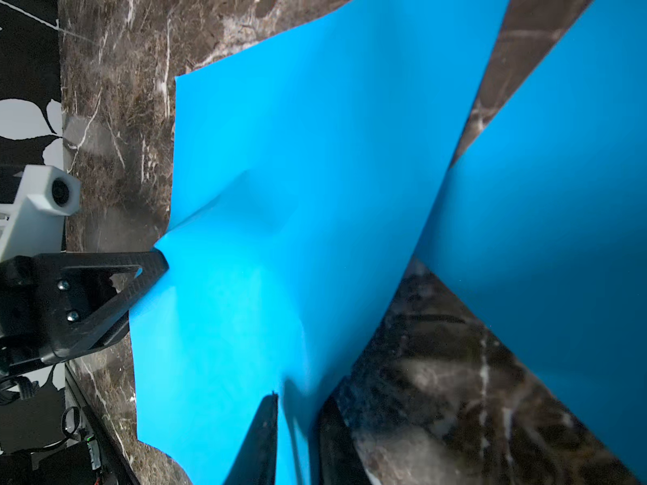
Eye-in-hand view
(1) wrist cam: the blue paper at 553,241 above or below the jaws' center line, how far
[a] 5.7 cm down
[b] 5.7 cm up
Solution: b
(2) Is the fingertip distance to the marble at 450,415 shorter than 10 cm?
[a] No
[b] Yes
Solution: b
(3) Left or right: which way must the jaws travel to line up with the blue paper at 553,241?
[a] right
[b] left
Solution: a
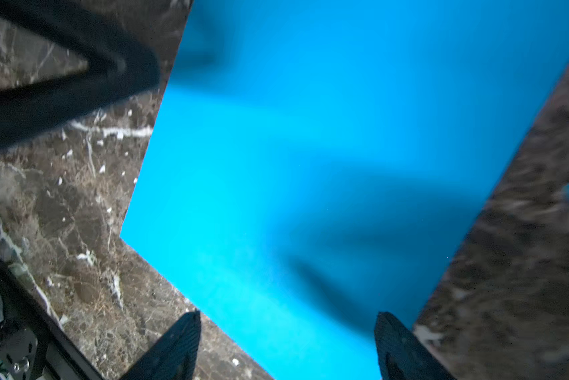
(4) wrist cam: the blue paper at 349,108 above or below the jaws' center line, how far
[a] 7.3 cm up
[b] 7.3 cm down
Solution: a
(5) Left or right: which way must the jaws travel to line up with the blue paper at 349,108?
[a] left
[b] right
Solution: b
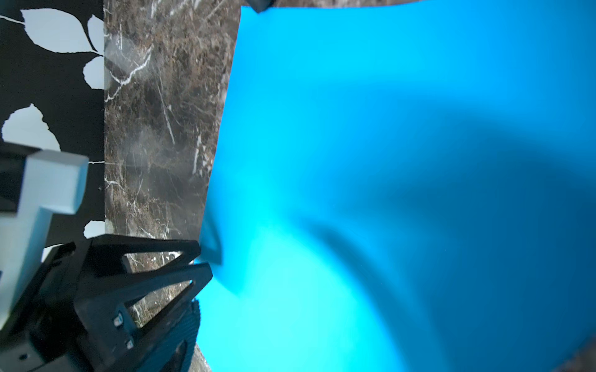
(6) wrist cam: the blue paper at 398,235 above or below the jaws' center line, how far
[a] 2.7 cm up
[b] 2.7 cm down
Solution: a
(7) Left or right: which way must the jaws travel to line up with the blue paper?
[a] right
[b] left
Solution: a
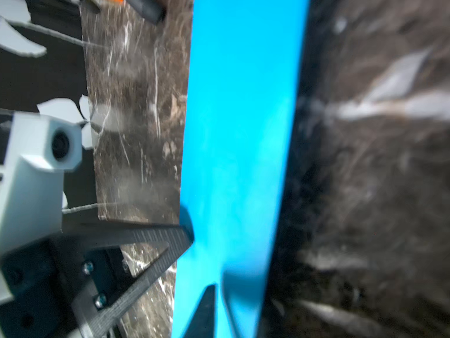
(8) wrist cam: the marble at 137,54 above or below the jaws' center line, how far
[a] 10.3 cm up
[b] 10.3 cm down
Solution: a
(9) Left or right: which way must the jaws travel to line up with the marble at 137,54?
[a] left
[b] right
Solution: a
